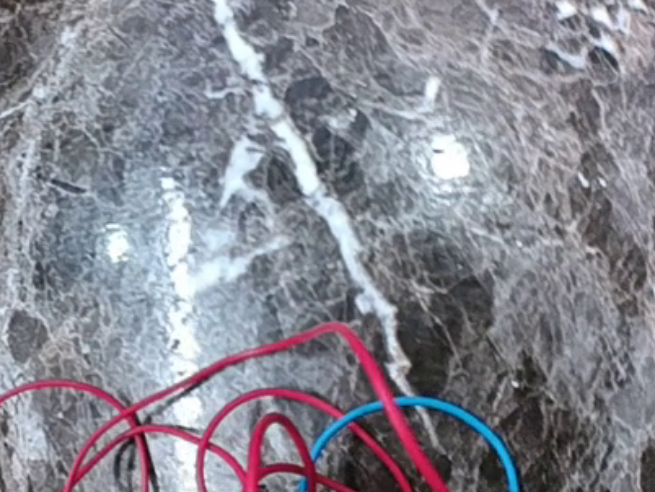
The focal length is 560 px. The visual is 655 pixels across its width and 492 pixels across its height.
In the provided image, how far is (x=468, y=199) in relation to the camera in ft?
0.43

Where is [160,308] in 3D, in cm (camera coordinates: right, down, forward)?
(-4.4, 1.7, 14.2)

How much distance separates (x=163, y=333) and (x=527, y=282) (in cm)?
9.1

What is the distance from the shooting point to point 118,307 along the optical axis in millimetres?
145

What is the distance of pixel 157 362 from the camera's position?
0.451 feet

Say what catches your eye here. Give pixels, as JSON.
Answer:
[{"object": "red cable", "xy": [254, 484]}]

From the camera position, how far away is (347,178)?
14.1cm

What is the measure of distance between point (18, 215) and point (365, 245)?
11.4cm

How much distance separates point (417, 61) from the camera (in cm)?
14.7

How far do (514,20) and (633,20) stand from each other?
1.42 inches

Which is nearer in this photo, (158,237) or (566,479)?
(566,479)

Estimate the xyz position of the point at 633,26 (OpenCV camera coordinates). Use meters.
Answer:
(0.089, -0.060, 0.135)

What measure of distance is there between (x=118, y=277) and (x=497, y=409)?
10.5cm

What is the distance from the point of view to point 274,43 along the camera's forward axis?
160 mm

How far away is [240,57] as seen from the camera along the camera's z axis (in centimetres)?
16.1

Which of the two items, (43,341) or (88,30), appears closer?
(43,341)

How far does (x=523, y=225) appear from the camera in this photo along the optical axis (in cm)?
12.8

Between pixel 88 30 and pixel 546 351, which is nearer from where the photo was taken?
pixel 546 351
